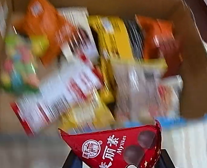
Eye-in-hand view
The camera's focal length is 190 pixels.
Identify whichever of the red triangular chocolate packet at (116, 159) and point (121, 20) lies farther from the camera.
point (121, 20)
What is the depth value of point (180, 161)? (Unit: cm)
30.8 cm
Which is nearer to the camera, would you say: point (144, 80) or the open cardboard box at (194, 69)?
point (144, 80)
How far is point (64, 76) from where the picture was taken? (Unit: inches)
10.2 in
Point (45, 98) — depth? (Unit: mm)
246 mm
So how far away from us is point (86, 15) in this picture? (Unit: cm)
31.5 cm
